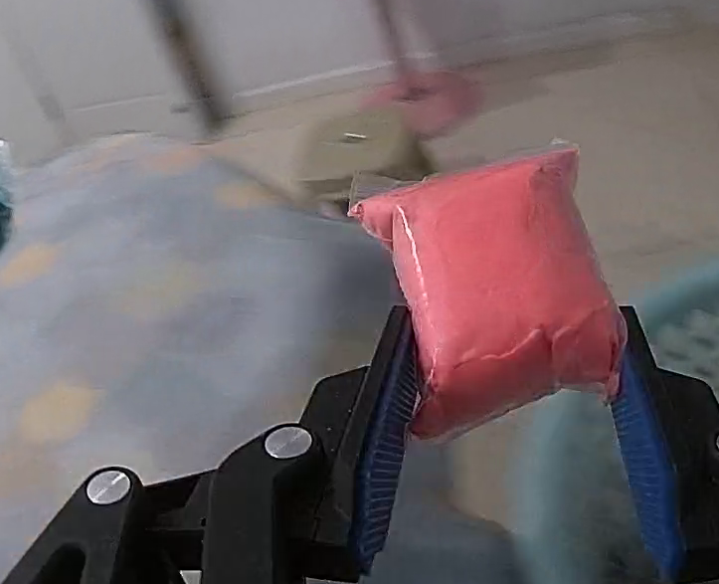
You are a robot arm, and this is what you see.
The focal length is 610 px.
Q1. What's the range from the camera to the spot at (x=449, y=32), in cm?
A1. It's about 173.5 centimeters away.

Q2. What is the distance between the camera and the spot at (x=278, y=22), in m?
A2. About 1.788 meters from the camera.

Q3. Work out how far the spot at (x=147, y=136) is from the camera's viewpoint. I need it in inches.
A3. The spot at (x=147, y=136) sits about 17.8 inches away.

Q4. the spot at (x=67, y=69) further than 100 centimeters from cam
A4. Yep

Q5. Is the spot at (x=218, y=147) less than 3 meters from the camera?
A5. Yep

